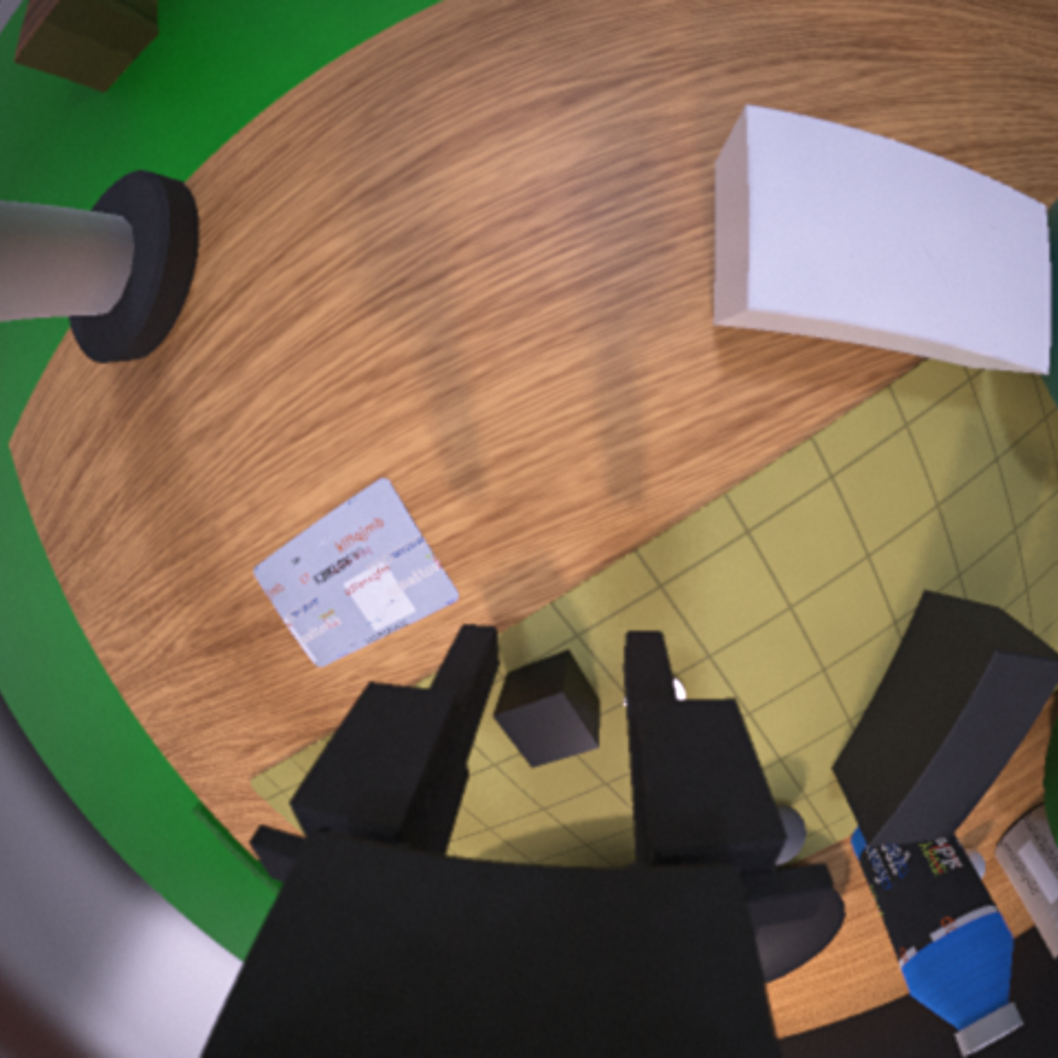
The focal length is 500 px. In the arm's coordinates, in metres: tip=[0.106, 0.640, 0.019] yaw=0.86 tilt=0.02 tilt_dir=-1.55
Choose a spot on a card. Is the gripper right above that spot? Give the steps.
Card: at (355, 576)
Going straight down, the gripper lands at: (568, 603)
Gap right in the picture ~ -0.085 m
Gap up in the picture ~ 0.006 m
Picture right, in the arm's axes = (cos(yaw), sin(yaw)) = (cos(0.86), sin(0.86)) = (0.652, 0.758)
Picture up, in the arm's axes = (-sin(yaw), cos(yaw)) = (-0.758, 0.652)
Move = gap right * picture right + gap up * picture up = -0.085 * (0.652, 0.758) + 0.006 * (-0.758, 0.652) = (-0.060, -0.061) m
Target = tip + move = (0.106, 0.640) + (-0.060, -0.061) = (0.046, 0.579) m
Distance to move = sqrt((-0.060)**2 + (-0.061)**2) = 0.086 m
Lined up (within 0.02 m)? 0.086 >= 0.02, so no
